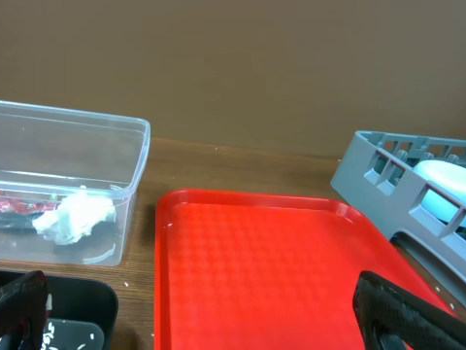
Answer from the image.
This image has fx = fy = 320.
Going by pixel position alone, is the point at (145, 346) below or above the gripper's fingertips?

Below.

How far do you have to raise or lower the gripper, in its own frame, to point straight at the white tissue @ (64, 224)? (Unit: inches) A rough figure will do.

Down: 3 inches.

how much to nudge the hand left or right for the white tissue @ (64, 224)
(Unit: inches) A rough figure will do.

Left: 5 inches.

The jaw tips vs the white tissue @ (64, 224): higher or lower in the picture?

Lower.

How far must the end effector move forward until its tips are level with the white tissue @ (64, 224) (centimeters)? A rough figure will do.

16 centimeters.

